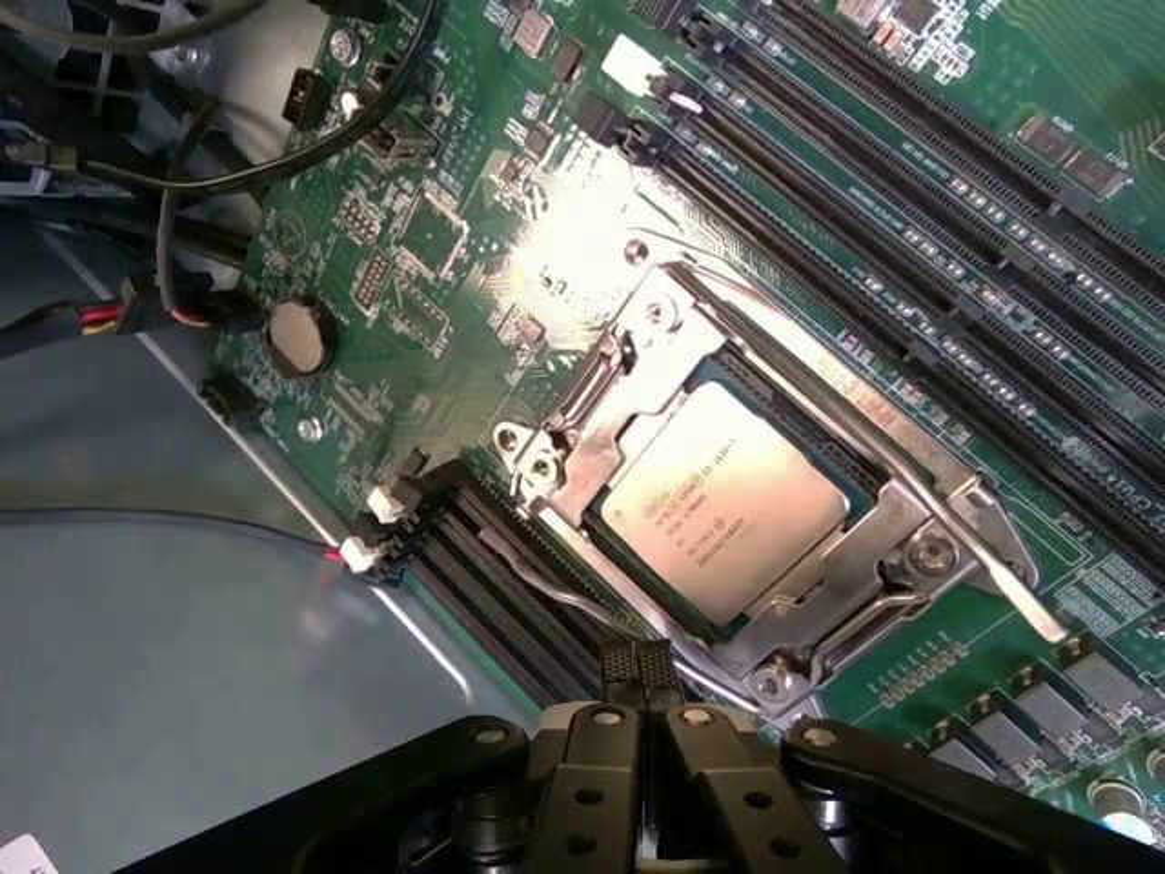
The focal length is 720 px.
From the image, the width of the cpu located at (727, 512) is estimated at 37 mm.
Looking at the thin metal lever located at (992, 556) and the green motherboard located at (457, 219), the one further back is the green motherboard.
The range from the camera to the cpu located at (727, 512) is 147 mm.
